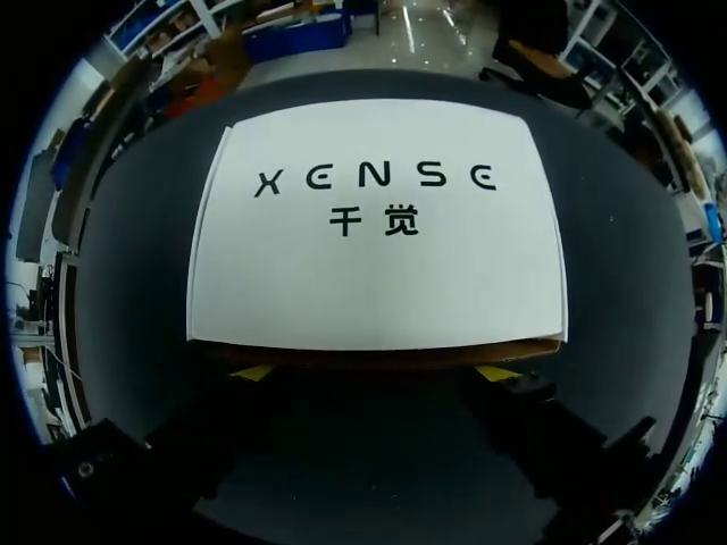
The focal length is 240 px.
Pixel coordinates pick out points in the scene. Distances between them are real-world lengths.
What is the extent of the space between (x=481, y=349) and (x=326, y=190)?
0.10m

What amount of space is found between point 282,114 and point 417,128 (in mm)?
89

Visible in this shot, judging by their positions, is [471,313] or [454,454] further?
[454,454]

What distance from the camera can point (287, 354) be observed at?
0.340ft

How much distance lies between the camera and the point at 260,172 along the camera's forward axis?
10.8 centimetres

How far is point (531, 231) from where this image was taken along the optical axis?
105mm

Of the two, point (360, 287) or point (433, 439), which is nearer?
point (360, 287)

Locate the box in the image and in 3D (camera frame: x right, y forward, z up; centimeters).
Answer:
(375,226), at (0.1, 10.5, 2.4)

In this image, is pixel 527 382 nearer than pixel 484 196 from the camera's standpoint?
Yes

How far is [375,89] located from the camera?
0.544 feet

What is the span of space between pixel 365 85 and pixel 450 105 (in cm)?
9.9

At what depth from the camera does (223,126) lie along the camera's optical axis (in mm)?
170

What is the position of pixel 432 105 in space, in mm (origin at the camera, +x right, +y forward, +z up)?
(38, 120, 114)

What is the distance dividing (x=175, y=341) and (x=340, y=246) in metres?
0.17

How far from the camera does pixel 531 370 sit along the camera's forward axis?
124mm

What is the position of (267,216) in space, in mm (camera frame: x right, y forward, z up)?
(-51, 104, 31)

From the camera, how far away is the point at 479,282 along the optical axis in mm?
101

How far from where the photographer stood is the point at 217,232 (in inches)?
4.17
